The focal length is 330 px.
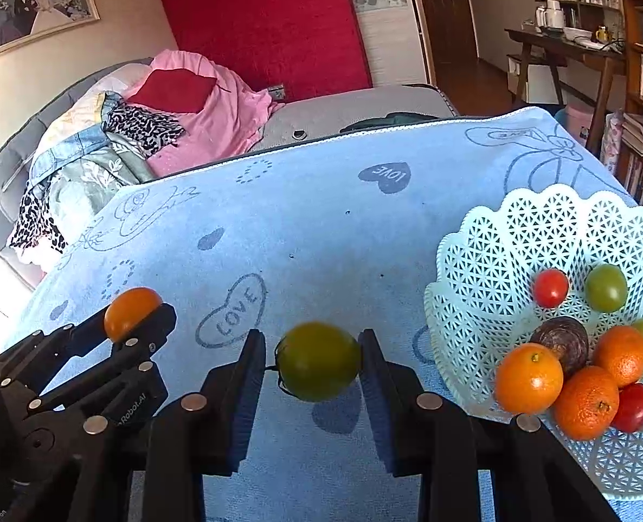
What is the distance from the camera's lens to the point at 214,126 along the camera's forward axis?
4.860 feet

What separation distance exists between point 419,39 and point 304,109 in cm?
173.1

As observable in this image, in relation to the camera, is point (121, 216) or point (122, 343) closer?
point (122, 343)

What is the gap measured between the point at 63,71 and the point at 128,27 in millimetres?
911

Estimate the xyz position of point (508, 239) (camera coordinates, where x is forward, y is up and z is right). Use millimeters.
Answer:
(212, 15, 134)

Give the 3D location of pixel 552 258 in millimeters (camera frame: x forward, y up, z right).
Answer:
(208, 2, 174)

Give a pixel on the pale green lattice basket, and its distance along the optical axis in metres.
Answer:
(519, 237), 0.213 metres

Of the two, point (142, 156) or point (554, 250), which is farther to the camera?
point (142, 156)

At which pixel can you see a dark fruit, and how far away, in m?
(563, 337), 0.145 m

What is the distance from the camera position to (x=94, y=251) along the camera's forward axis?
16.60 inches

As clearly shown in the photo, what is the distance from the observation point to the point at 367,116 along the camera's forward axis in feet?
5.223

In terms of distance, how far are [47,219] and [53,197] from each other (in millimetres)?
89

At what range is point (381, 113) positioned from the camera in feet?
5.191

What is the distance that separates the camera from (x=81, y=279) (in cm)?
37.6

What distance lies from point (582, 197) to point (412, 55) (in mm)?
3188

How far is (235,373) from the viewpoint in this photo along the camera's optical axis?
0.090 m

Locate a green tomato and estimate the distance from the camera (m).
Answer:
(319, 361), 0.108 m

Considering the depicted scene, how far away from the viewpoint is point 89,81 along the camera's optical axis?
5.156 ft

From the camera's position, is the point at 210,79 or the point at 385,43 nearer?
the point at 210,79

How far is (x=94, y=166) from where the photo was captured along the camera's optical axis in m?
0.902
